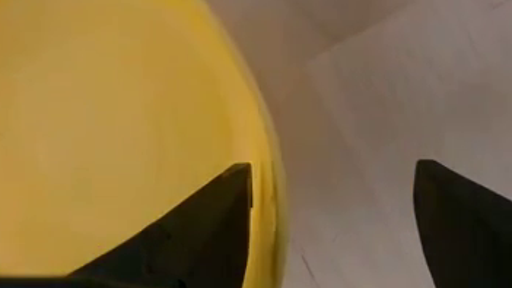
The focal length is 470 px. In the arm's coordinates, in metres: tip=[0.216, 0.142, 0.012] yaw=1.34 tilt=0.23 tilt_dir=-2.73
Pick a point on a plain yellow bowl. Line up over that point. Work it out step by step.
Plain yellow bowl: at (37, 95)
Going straight down, the gripper lands at: (331, 159)
Offset right in the image ~ -0.077 m
Offset up in the image ~ 0.017 m
Image right, in the arm's axes = (cos(yaw), sin(yaw)) = (cos(1.34), sin(1.34)) = (0.229, 0.973)
Image up, in the arm's axes = (-sin(yaw), cos(yaw)) = (-0.973, 0.229)
Move = offset right * image right + offset up * image up = -0.077 * (0.229, 0.973) + 0.017 * (-0.973, 0.229) = (-0.034, -0.071) m
New position = tip + move = (0.216, 0.142) + (-0.034, -0.071) = (0.182, 0.071) m
Length of the move = sqrt((-0.034)**2 + (-0.071)**2) = 0.079 m
Already lined up (within 0.02 m)? 0.079 >= 0.02, so no
